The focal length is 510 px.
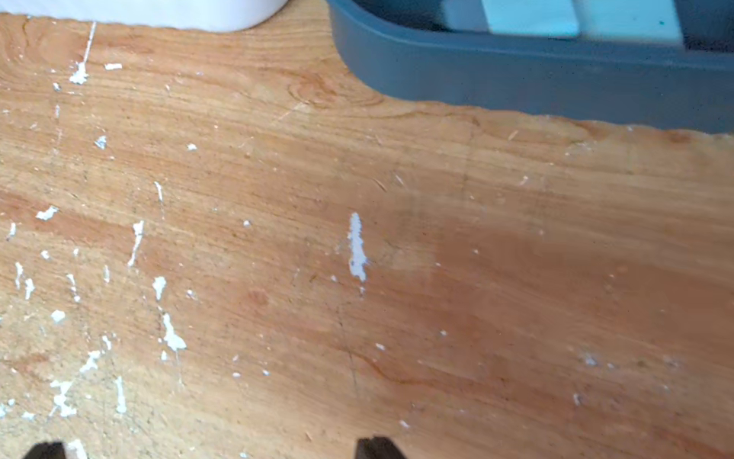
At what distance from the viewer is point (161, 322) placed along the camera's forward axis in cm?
22.1

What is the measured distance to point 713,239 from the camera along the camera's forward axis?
0.246m

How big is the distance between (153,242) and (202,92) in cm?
7.7

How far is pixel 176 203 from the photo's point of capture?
23.5cm

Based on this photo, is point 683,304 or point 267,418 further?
point 683,304

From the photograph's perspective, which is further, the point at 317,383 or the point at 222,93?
the point at 222,93

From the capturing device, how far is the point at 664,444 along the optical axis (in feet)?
0.739

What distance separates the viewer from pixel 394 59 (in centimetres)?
20.6

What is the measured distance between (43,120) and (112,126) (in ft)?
0.142

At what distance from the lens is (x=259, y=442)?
8.38 inches

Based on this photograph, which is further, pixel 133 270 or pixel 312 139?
pixel 312 139

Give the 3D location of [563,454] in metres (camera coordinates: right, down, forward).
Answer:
(0.065, 0.073, 0.222)

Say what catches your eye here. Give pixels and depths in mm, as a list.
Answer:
- dark blue box (603, 86): 214 mm

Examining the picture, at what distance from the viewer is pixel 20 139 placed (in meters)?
0.239

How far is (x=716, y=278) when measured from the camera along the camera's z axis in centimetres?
24.2

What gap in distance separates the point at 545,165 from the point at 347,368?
0.383 feet

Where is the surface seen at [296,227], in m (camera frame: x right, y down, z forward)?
(-0.033, -0.001, 0.236)

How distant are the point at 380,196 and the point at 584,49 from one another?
0.299ft
